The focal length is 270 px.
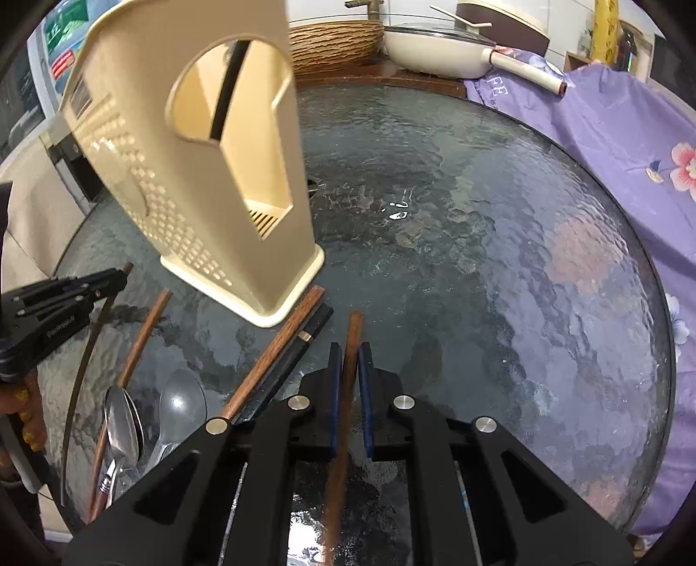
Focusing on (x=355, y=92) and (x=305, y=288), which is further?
(x=355, y=92)

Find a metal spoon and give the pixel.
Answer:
(124, 427)

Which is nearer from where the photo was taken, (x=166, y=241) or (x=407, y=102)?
(x=166, y=241)

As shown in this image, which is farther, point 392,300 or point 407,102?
point 407,102

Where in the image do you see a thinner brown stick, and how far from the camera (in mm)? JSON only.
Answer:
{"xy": [144, 340], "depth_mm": 142}

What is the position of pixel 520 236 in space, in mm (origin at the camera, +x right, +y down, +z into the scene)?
(132, -35, 173)

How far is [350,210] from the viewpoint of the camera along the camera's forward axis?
0.653 ft

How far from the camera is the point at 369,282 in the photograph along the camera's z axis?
0.161 metres

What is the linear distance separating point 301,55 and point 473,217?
1.979ft

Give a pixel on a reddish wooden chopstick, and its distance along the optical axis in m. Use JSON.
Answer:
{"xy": [348, 392], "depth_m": 0.112}

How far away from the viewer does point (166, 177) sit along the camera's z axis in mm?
63

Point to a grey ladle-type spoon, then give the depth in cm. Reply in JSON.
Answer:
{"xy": [181, 405], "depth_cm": 12.1}

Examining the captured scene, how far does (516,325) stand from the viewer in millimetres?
134

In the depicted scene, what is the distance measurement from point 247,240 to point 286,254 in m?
0.031

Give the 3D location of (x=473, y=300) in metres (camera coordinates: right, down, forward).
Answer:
(0.075, 0.011, 0.147)

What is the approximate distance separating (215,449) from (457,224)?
0.194 metres

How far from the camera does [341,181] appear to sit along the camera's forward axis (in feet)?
0.730

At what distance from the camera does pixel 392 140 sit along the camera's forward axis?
265mm

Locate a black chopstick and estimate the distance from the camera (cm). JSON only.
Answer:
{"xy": [300, 344], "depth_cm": 13.4}

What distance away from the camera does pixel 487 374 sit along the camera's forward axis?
0.121 meters

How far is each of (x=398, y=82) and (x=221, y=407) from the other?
0.629 meters

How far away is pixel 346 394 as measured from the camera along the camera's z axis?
0.111 metres
